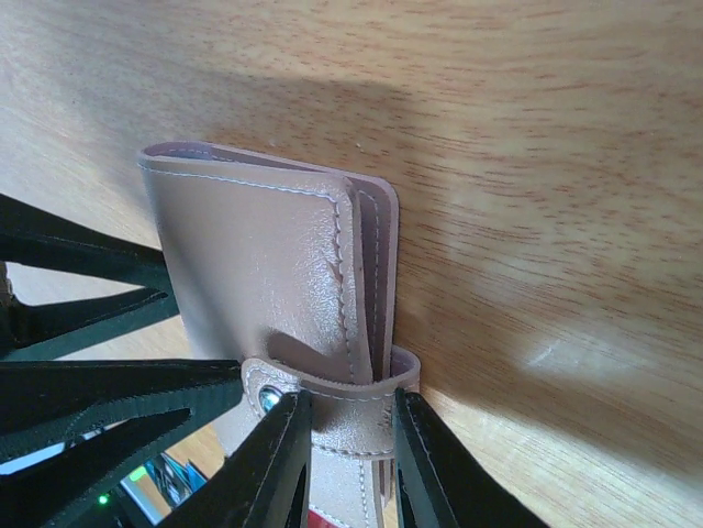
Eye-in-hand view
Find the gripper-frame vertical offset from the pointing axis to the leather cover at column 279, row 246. Up 0.036 m
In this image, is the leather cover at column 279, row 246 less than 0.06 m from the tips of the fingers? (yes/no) Yes
